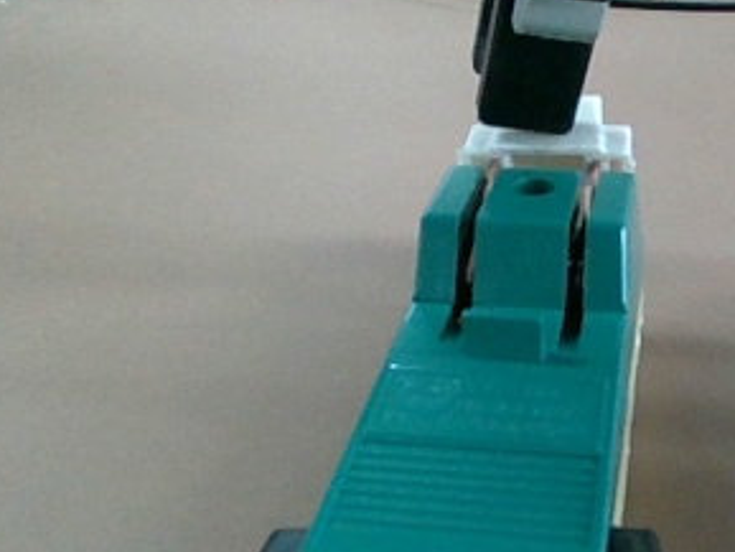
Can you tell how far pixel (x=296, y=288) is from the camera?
27.1 cm

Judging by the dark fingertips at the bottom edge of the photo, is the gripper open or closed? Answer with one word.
open

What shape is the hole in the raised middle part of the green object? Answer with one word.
round

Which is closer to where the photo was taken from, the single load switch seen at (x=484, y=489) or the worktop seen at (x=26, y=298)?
the single load switch

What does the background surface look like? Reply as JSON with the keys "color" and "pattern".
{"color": "beige-brown", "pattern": "plain"}

